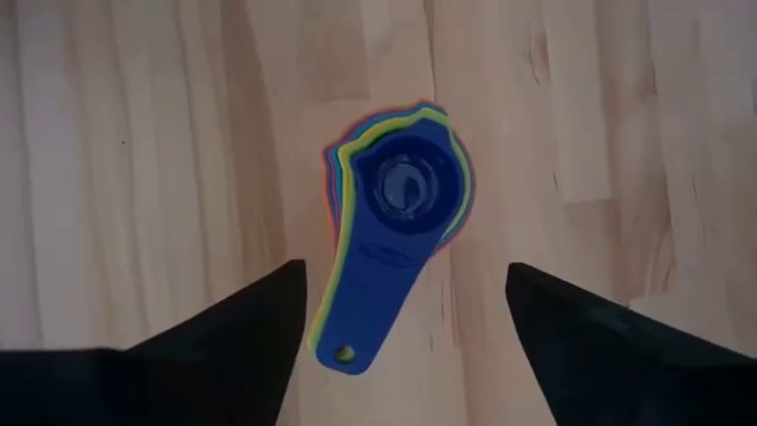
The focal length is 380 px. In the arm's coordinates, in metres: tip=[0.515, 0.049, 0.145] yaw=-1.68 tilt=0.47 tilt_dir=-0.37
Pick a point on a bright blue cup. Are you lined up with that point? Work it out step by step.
Bright blue cup: pixel (401, 202)
Going straight down, the gripper lands at: (382, 272)
Gap right in the picture ≈ 0.010 m
Gap up in the picture ≈ 0.035 m
Picture right, in the arm's axes = (cos(yaw), sin(yaw)) = (cos(-1.68), sin(-1.68)) = (-0.109, -0.994)
Picture up, in the arm's axes = (-sin(yaw), cos(yaw)) = (0.994, -0.109)
Move = gap right * picture right + gap up * picture up = 0.010 * (-0.109, -0.994) + 0.035 * (0.994, -0.109) = (0.034, -0.014) m
Target = tip + move = (0.515, 0.049) + (0.034, -0.014) = (0.549, 0.035) m
Length of the move = sqrt(0.034^2 + (-0.014)^2) = 0.037 m
Lined up (within 0.02 m)? 0.037 >= 0.02, so no
